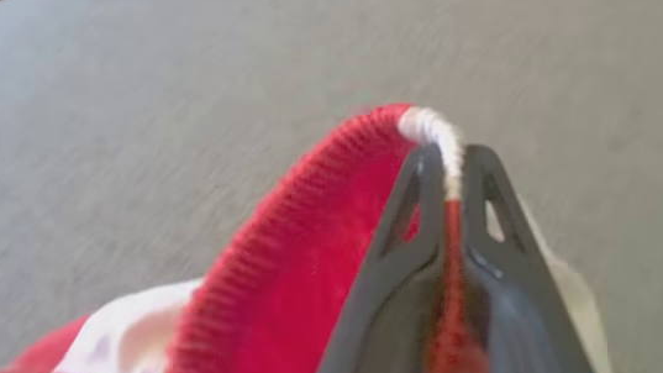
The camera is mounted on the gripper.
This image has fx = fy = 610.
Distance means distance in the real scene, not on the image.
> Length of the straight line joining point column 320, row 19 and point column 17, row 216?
Approx. 153mm
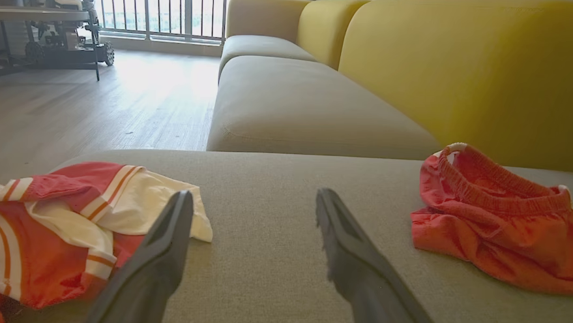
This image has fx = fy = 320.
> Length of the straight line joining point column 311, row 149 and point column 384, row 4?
Approx. 1009mm
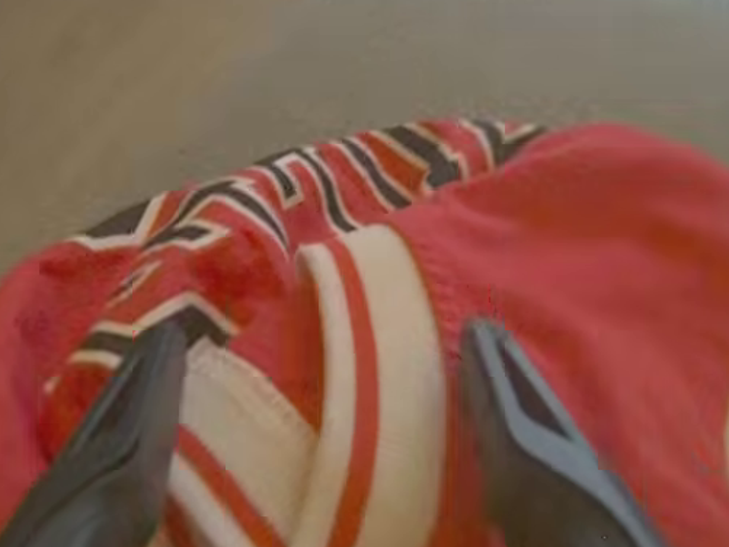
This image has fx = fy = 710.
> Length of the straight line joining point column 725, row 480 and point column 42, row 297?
Approx. 119mm
